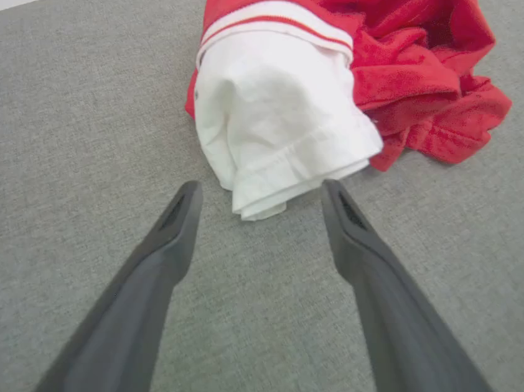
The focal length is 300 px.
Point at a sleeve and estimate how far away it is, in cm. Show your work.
Pixel: (276, 104)
Opposite edges: (240, 32), (312, 189)
Span in pixels = √((312 − 240)² + (189 − 32)²) = 173 px
Real span ≈ 7.4 cm
Depth = focal length × real span ÷ span in pixels = 300 × 7.4 ÷ 173 = 12.8 cm
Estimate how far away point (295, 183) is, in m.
0.129
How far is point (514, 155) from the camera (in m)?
0.194
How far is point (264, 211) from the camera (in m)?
0.157
